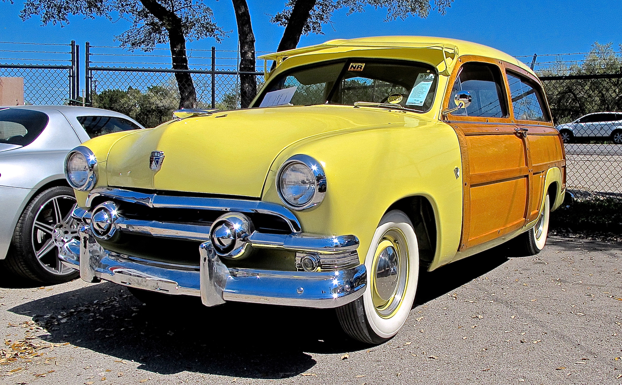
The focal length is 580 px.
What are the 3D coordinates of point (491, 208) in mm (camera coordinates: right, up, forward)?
(1191, -106, 3834)

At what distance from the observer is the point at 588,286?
443 centimetres

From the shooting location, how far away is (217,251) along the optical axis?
2.60 metres

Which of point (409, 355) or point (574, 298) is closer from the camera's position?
point (409, 355)

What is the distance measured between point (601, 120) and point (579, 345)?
19604 mm

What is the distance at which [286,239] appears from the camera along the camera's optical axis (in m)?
2.53

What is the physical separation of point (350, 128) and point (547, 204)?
3.39m

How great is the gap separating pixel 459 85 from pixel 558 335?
170 cm

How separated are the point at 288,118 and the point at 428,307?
158 cm

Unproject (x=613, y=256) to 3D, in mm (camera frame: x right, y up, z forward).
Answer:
(2897, -609, 5555)

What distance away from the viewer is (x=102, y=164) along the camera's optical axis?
10.7 ft

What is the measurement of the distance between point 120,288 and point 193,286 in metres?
1.87

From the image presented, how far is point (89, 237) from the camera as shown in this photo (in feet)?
10.1

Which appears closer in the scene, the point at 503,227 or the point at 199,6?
the point at 503,227

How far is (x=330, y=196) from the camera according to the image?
2.54 metres

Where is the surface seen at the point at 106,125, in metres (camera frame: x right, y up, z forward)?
(-1.85, 0.61, 5.27)

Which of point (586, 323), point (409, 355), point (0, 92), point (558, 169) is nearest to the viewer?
point (409, 355)

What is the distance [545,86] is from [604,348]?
840 centimetres

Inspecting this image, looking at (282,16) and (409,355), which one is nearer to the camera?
(409,355)

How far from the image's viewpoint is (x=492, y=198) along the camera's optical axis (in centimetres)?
383

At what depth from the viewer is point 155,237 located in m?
2.83

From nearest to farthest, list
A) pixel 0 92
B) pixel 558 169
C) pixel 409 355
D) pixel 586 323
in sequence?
pixel 409 355 < pixel 586 323 < pixel 558 169 < pixel 0 92

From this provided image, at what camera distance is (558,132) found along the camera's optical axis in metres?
5.70
